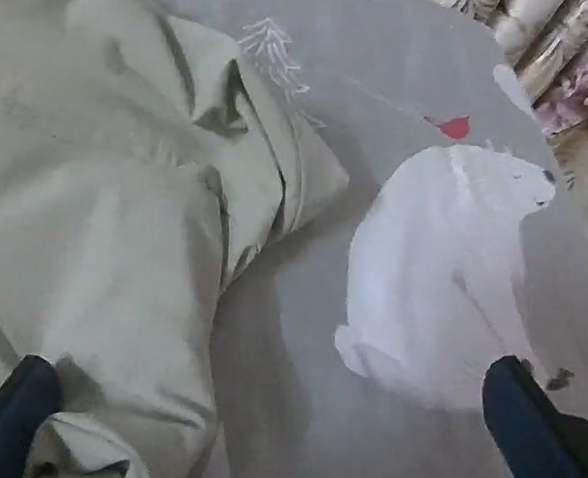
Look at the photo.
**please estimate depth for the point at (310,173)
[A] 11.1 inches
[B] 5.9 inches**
B

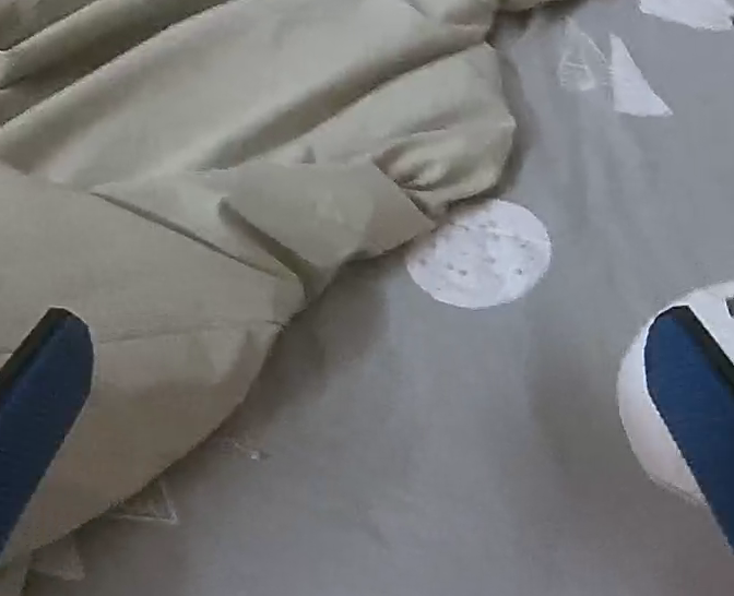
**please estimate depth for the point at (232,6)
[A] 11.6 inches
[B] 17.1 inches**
A

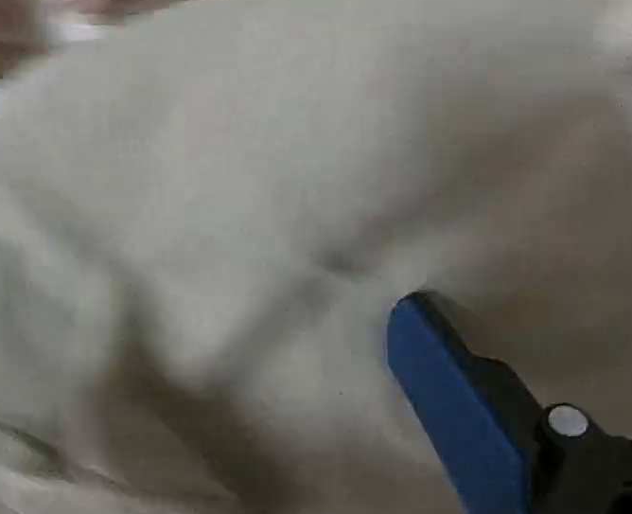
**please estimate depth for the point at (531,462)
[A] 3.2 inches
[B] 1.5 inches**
A

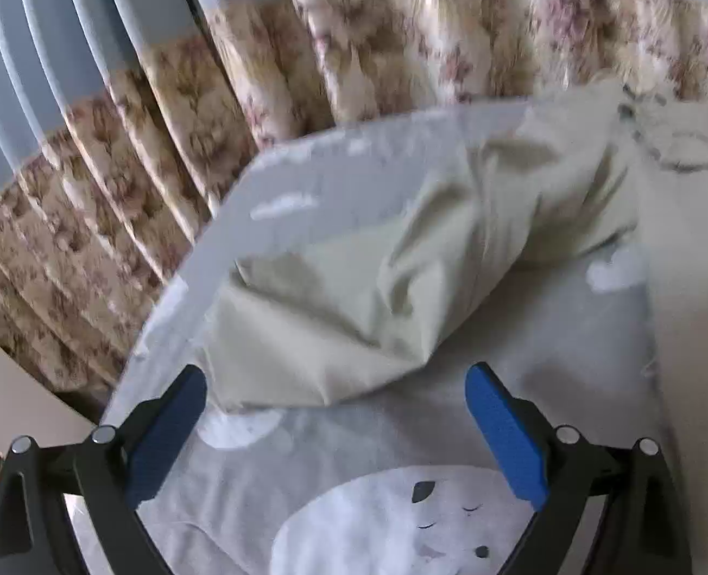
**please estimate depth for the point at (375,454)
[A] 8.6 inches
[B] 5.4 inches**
B

